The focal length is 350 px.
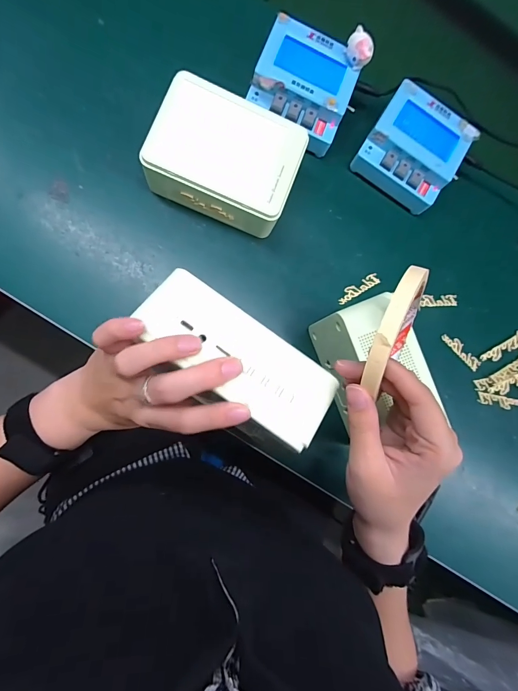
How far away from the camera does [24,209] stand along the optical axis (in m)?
0.351

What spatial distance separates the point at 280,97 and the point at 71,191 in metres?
0.237

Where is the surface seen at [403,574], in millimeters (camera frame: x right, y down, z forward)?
(103, 163, 250)

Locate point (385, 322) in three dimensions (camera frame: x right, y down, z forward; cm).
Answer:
(7.1, -1.3, 19.7)

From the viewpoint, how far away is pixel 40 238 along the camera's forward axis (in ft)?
1.144

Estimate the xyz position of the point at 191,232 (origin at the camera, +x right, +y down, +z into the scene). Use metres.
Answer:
(-0.073, -0.121, 0.374)

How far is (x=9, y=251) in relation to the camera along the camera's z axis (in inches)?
13.55

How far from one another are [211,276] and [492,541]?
436 mm

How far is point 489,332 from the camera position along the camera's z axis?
0.419 metres

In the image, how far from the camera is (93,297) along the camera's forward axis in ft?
1.160

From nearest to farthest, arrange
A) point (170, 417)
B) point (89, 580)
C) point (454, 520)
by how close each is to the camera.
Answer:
point (89, 580), point (170, 417), point (454, 520)

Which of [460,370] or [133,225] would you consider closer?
[133,225]

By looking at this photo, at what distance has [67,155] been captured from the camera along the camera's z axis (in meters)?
0.359

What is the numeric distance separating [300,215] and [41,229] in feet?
0.887

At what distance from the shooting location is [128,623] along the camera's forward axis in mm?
160

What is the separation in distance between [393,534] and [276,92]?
418 millimetres

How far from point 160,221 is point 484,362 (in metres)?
0.399

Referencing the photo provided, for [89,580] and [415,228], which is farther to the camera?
[415,228]

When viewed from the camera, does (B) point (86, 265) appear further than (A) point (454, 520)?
No

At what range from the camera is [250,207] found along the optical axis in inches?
13.14

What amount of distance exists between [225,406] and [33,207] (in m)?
0.305

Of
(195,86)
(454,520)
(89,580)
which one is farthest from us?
(454,520)

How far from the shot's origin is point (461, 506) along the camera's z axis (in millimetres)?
394
